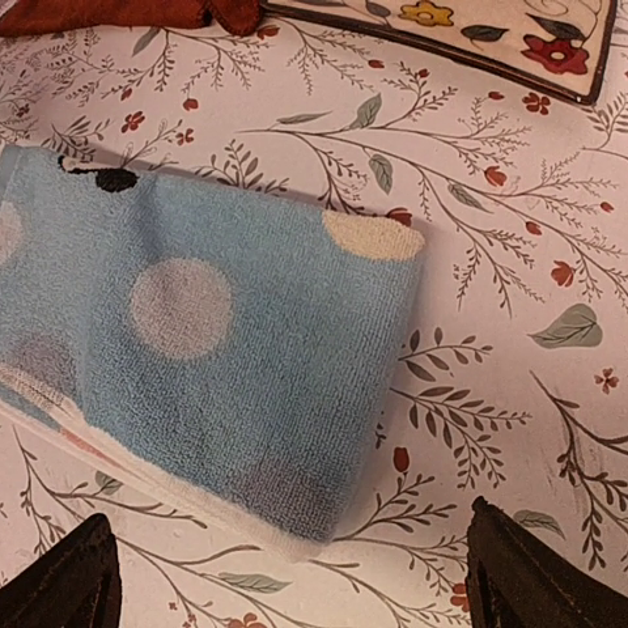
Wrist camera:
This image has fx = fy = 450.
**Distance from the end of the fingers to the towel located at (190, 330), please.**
103 mm

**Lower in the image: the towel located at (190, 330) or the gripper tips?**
the gripper tips

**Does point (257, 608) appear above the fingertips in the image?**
no

